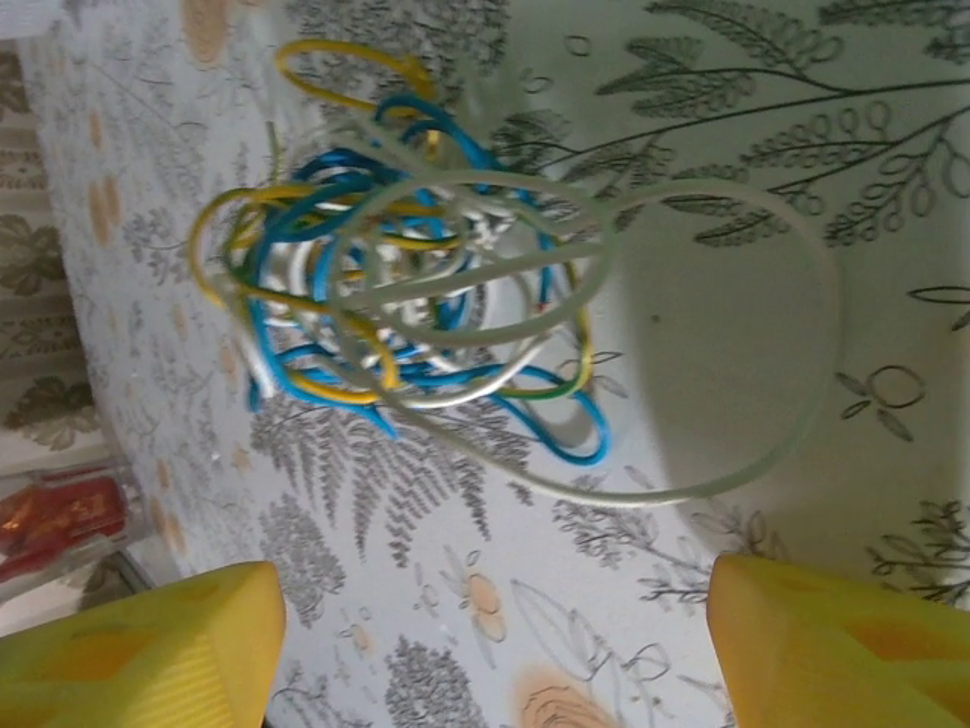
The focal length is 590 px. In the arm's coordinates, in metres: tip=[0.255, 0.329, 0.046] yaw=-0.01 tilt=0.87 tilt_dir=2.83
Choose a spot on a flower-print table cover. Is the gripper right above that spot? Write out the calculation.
Flower-print table cover: pixel (456, 598)
Spot straight below the gripper: (612, 525)
Gap right in the picture ≈ -0.049 m
Gap up in the picture ≈ -0.038 m
Picture right, in the arm's axes = (cos(yaw), sin(yaw)) = (cos(-0.01), sin(-0.01)) = (1.000, -0.010)
Picture up, in the arm's axes = (-sin(yaw), cos(yaw)) = (0.010, 1.000)
Move = gap right × picture right + gap up × picture up = -0.049 × (1.000, -0.010) + (-0.038) × (0.010, 1.000) = (-0.049, -0.038) m
Goal = tip + move = (0.255, 0.329) + (-0.049, -0.038) = (0.206, 0.291) m
Distance to move = √((-0.049)² + (-0.038)²) = 0.062 m
Lined up (within 0.02 m)? 0.062 ≥ 0.02, so no
